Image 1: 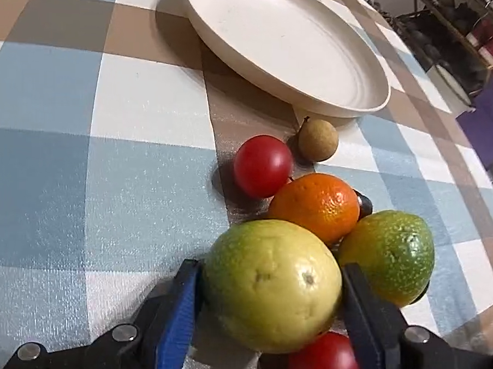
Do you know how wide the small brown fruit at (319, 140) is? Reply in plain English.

The small brown fruit at (319, 140): about 0.025 m.

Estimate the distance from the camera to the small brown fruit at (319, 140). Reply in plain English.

Roughly 0.196 m from the viewpoint.

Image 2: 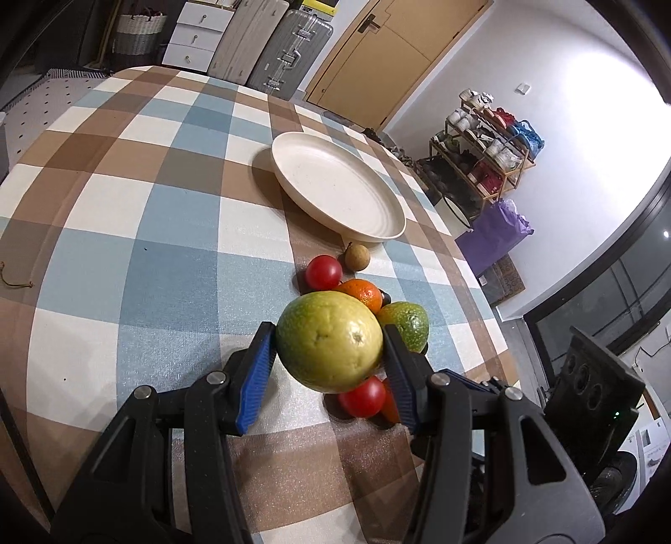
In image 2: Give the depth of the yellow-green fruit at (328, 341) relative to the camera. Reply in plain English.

I'd estimate 0.098 m.

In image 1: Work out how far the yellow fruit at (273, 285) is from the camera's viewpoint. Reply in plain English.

Roughly 0.099 m from the viewpoint.

